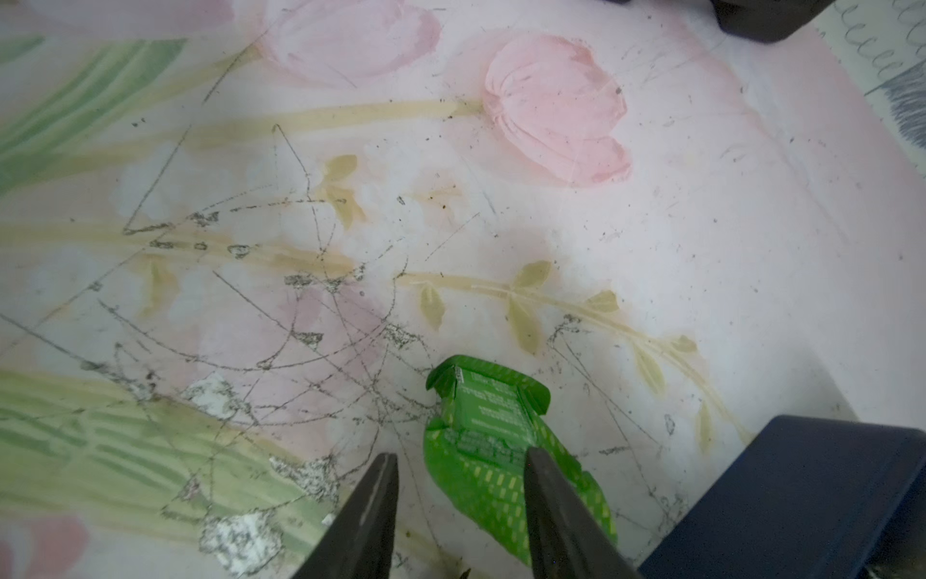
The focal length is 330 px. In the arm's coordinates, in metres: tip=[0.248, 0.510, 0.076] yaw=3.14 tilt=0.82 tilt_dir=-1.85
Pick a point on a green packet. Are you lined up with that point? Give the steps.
Green packet: at (486, 427)
Spot straight below the gripper: (452, 464)
Gap right in the image ≈ 0.013 m
Gap up in the image ≈ 0.009 m
Image right, in the arm's axes = (cos(yaw), sin(yaw)) = (cos(3.14), sin(3.14)) = (-1.000, 0.002)
Image up, in the arm's axes = (-sin(yaw), cos(yaw)) = (-0.002, -1.000)
Move = gap right * image right + gap up * image up = 0.013 * (-1.000, 0.002) + 0.009 * (-0.002, -1.000) = (-0.013, -0.009) m
Target = tip + move = (0.248, 0.510) + (-0.013, -0.009) = (0.235, 0.501) m
Distance to move = sqrt((-0.013)^2 + (-0.009)^2) = 0.016 m
Lined up (within 0.02 m)? 0.016 < 0.02, so yes
